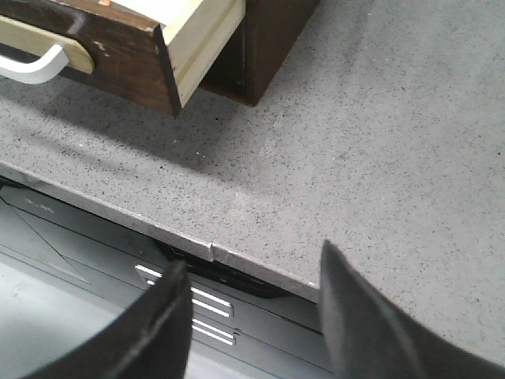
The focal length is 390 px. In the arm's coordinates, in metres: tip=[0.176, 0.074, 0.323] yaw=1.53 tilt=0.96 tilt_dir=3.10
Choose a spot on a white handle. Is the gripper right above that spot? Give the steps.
White handle: pixel (35, 73)
Where the gripper would land: below the picture
Gap right in the picture ≈ -0.149 m
Gap up in the picture ≈ 0.174 m
Picture right, in the arm's axes = (cos(yaw), sin(yaw)) = (cos(1.53), sin(1.53)) = (0.041, 0.999)
Picture up, in the arm's axes = (-sin(yaw), cos(yaw)) = (-0.999, 0.041)
Move = gap right · picture right + gap up · picture up = -0.149 · (0.041, 0.999) + 0.174 · (-0.999, 0.041) = (-0.180, -0.142) m
Target = tip + move = (0.176, 0.074) + (-0.180, -0.142) = (-0.004, -0.068) m
Length of the move = √((-0.180)² + (-0.142)²) = 0.229 m
Lined up (within 0.02 m)? 0.229 ≥ 0.02, so no
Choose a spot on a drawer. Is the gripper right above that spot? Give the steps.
Drawer: pixel (143, 59)
Where the gripper would land: below the picture
Gap right in the picture ≈ -0.071 m
Gap up in the picture ≈ 0.167 m
Picture right, in the arm's axes = (cos(yaw), sin(yaw)) = (cos(1.53), sin(1.53)) = (0.041, 0.999)
Picture up, in the arm's axes = (-sin(yaw), cos(yaw)) = (-0.999, 0.041)
Move = gap right · picture right + gap up · picture up = -0.071 · (0.041, 0.999) + 0.167 · (-0.999, 0.041) = (-0.170, -0.064) m
Target = tip + move = (0.176, 0.074) + (-0.170, -0.064) = (0.006, 0.010) m
Length of the move = √((-0.170)² + (-0.064)²) = 0.182 m
Lined up (within 0.02 m)? 0.182 ≥ 0.02, so no
